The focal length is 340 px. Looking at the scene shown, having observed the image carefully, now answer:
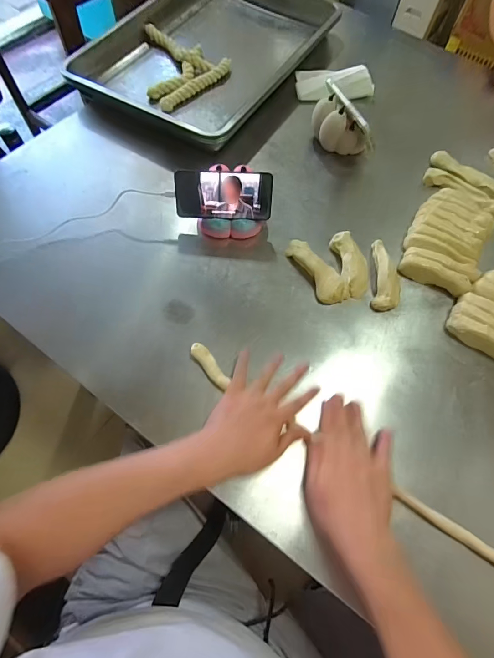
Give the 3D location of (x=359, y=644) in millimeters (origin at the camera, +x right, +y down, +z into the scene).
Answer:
(149, 418, 447)

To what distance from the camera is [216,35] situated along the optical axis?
2.766 ft

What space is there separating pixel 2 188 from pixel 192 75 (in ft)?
1.554

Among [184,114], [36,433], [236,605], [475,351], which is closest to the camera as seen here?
[236,605]

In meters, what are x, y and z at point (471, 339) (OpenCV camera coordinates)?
(0.357, 0.017, 0.536)

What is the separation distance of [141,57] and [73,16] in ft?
1.008

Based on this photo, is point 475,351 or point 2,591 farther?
point 475,351

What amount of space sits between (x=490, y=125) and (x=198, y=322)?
924 millimetres

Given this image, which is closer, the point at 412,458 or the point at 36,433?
the point at 412,458

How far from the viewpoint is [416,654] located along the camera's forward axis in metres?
0.320

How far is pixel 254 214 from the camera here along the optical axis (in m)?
0.589

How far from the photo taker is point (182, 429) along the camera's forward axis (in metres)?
0.460

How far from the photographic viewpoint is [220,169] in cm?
57.0

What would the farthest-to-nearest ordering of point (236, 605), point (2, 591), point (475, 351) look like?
point (475, 351) → point (236, 605) → point (2, 591)

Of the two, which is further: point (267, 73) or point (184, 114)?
point (267, 73)

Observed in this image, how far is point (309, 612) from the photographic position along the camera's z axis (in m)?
0.489

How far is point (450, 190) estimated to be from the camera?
0.645 metres

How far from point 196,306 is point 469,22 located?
1.964 meters

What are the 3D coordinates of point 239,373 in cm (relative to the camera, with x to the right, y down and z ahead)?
(-1.0, 6.5, 48.5)

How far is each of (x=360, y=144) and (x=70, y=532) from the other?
792mm

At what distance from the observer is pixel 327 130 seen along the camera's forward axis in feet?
2.243

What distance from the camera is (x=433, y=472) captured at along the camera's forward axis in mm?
467

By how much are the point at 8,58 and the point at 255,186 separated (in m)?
2.396
